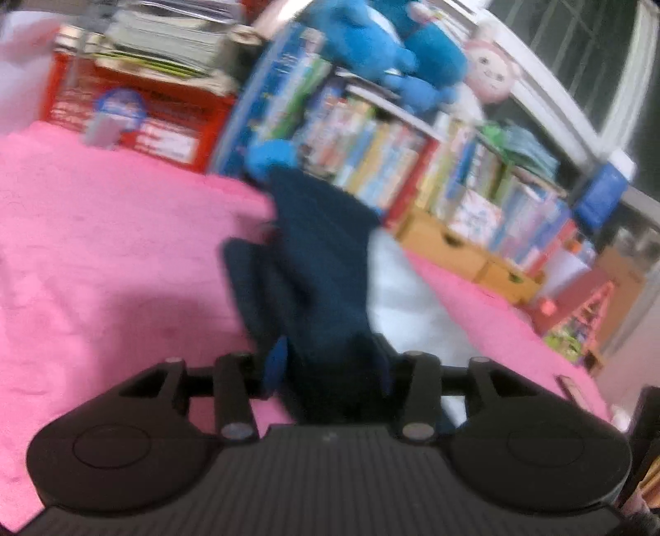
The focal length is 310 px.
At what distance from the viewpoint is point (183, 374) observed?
8.5 cm

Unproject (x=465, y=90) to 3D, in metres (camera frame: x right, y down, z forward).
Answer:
(0.286, -0.374, 0.526)

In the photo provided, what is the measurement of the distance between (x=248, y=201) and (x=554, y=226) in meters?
0.751

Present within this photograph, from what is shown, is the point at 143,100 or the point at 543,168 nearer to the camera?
the point at 143,100

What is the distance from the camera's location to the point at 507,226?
2.047 ft

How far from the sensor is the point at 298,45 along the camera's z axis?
0.375 meters

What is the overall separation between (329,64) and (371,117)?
12.3 centimetres

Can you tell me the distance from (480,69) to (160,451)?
2.409ft

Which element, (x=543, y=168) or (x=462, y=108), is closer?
(x=462, y=108)

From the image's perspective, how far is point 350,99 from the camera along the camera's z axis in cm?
46.3

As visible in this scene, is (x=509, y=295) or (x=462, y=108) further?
(x=509, y=295)

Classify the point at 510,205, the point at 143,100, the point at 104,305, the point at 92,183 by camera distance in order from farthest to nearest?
the point at 510,205, the point at 143,100, the point at 92,183, the point at 104,305

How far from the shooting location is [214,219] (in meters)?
0.344

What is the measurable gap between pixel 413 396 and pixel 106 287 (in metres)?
0.215

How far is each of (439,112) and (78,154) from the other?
62.7cm

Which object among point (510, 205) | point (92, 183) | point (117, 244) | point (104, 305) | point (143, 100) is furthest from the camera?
point (510, 205)

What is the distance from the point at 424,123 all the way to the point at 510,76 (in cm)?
29.0

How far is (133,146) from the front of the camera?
0.389 metres

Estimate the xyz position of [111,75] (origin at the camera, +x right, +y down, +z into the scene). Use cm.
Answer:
(-33.8, -30.0, 31.8)

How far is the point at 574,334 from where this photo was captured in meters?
0.562

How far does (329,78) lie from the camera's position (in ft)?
1.418

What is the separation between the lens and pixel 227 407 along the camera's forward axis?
0.069 metres

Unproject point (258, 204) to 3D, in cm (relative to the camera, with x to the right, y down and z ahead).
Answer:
(-10.5, -9.4, 44.3)
